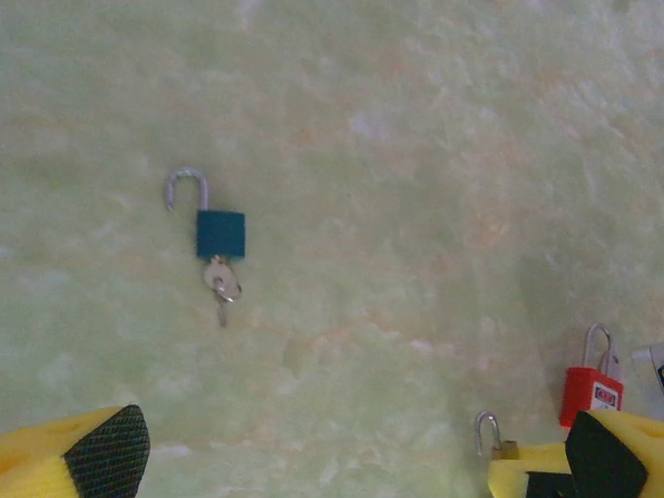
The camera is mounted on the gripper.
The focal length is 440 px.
Question: After mirroring the image horizontally, which of the two has the smaller x coordinate, the small blue padlock near (221, 228) or the red padlock near (589, 390)?
A. the red padlock
B. the small blue padlock
Answer: A

Question: To slide the small blue padlock near (221, 228) toward the red padlock near (589, 390), which way do I push it, right or left, from the camera's view?
A. left
B. right
Answer: B

